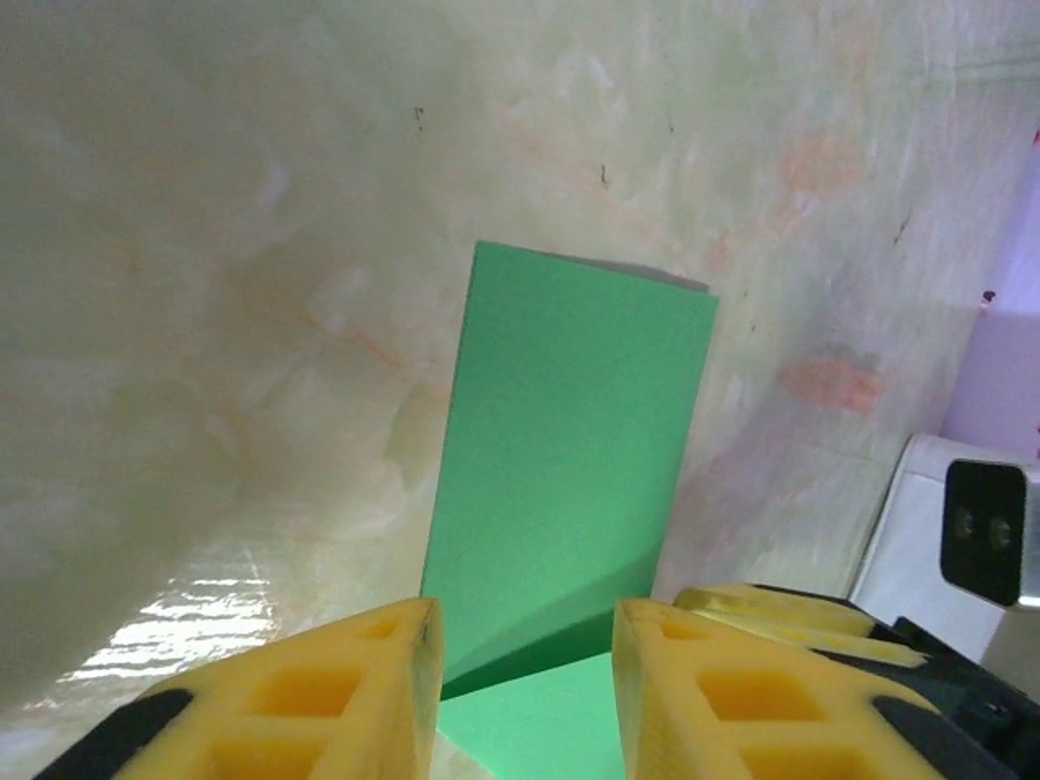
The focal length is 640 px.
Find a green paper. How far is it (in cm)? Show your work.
Position in the image: (579, 366)
Edge pixels: (527, 674), (597, 269)
Size in the image = √((597 - 527)² + (674 - 269)²) = 411 px
True size ≈ 10.6 cm
Depth = focal length × true size / size in the image = 640 × 10.6 / 411 = 16.5 cm
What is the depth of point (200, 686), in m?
0.065
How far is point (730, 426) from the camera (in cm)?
23.3
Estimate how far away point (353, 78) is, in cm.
9.6
